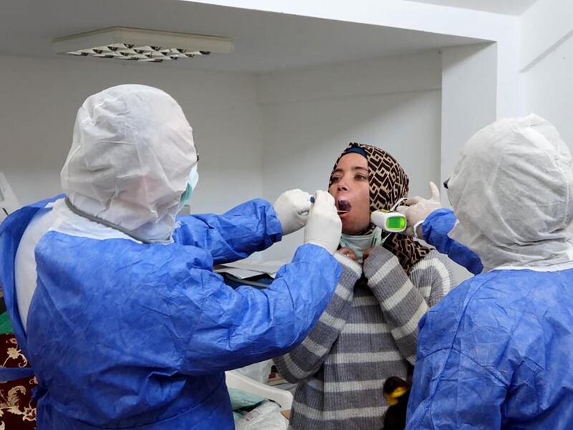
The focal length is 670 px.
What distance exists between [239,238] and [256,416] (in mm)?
454

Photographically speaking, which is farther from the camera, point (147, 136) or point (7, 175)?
point (7, 175)

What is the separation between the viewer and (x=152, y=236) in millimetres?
1067

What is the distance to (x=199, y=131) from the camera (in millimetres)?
2301

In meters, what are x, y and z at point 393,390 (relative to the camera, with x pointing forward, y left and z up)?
(1.24, -0.20, -0.33)

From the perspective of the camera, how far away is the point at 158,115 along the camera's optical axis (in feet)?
3.27

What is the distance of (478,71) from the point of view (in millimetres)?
1742

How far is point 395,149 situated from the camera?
2023 millimetres

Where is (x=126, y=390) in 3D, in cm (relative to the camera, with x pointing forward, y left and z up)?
(96, 23, -25)

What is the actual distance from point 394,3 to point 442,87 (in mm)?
413

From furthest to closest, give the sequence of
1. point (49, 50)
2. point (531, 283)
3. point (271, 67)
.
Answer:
point (271, 67), point (49, 50), point (531, 283)

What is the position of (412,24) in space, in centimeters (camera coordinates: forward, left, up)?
(152, -29, 44)

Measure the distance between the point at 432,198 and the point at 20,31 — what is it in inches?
39.7

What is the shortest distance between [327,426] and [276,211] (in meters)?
0.43

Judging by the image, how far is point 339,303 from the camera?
50.3 inches

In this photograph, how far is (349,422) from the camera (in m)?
1.26

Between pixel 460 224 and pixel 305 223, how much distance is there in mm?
368

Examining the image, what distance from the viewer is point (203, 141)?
7.60ft

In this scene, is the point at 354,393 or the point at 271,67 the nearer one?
the point at 354,393

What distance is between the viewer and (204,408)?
107 centimetres

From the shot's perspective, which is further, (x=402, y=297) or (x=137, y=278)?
(x=402, y=297)

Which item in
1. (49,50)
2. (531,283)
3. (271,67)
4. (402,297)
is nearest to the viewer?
(531,283)

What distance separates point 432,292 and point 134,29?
0.86 metres
